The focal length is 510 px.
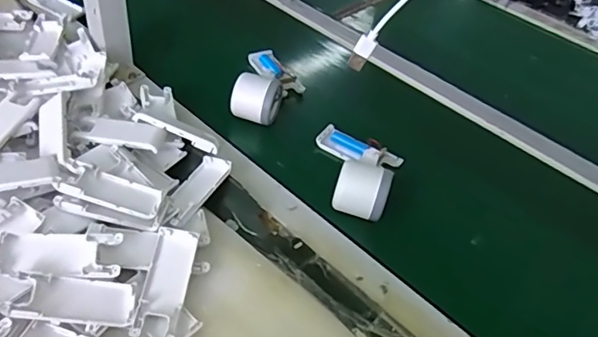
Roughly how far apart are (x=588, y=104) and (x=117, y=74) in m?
0.737

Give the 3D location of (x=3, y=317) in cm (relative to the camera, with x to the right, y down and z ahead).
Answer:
(-24.7, 12.4, 40.6)

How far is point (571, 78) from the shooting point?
2.901 ft

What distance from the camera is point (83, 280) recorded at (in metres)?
0.435

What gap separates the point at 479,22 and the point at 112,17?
625 millimetres

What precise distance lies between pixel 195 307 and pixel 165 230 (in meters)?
0.079

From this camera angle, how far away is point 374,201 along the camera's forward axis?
547mm

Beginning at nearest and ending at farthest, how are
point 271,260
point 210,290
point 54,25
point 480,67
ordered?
point 210,290 → point 271,260 → point 54,25 → point 480,67

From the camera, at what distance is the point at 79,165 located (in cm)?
49.7

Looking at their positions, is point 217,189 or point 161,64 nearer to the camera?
point 217,189

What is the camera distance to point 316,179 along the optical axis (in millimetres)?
617

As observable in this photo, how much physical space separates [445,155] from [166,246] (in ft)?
1.822

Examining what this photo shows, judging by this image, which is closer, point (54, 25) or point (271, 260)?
point (271, 260)

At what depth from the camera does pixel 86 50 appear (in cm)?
65.3

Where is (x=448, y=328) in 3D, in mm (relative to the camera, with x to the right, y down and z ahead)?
(141, 152, 496)

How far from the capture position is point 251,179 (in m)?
0.588

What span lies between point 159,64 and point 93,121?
7.89 inches

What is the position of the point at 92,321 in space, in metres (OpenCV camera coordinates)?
(-0.178, 0.131, 0.424)

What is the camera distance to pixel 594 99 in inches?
34.27

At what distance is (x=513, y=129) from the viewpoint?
2.462ft

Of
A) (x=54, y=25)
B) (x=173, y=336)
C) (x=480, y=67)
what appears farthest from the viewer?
(x=480, y=67)

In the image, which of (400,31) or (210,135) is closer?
(210,135)

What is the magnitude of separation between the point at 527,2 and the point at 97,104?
820 millimetres
